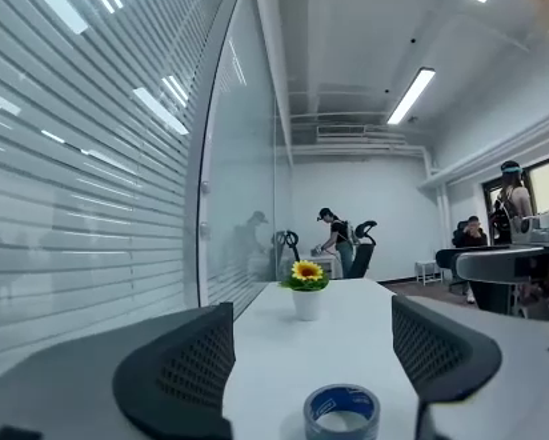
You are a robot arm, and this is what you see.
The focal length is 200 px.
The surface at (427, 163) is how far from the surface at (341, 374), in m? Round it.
4.26 metres.
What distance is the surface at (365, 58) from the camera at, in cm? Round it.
203 centimetres.
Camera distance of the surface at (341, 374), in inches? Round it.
12 inches.
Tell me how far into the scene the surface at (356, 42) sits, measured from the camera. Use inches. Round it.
71 inches.
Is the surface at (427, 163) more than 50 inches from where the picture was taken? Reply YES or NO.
YES.
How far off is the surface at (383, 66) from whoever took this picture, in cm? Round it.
209 centimetres.
